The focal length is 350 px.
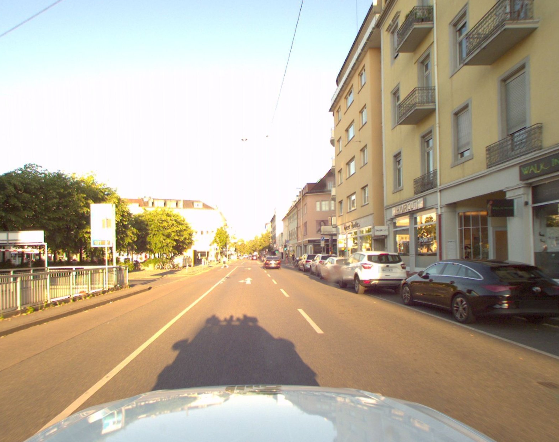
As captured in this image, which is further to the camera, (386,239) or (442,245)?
(386,239)

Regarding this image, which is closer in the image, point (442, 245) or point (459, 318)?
point (459, 318)

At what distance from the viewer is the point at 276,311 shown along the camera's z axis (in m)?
9.13

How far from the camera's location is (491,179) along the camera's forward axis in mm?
14118

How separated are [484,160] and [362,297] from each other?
24.4 feet

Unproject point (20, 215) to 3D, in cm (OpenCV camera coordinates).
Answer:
(-1532, -36, 1923)

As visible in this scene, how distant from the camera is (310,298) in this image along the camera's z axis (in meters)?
12.1

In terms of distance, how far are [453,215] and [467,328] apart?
36.7 ft

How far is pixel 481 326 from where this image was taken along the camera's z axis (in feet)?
24.5

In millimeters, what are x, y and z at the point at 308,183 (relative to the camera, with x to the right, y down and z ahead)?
(4662, -6033, 60304)

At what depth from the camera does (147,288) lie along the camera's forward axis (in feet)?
54.4

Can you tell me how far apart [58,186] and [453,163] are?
78.2 ft

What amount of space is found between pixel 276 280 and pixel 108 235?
9.75m

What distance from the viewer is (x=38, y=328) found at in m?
7.16

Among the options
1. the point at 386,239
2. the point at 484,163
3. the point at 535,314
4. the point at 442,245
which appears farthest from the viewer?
the point at 386,239

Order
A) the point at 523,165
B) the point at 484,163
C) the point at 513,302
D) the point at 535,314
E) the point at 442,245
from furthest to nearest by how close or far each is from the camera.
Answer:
the point at 442,245 > the point at 484,163 > the point at 523,165 > the point at 535,314 > the point at 513,302

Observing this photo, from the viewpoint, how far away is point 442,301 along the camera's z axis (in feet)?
31.8

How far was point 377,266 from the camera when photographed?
13.2 metres

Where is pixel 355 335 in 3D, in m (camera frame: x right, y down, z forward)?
(1.40, 2.12, 6.46)

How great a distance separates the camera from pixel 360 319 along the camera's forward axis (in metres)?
8.11

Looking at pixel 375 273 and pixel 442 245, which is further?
pixel 442 245

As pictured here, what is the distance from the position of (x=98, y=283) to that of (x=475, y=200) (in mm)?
16678

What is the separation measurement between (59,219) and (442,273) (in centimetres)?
2457
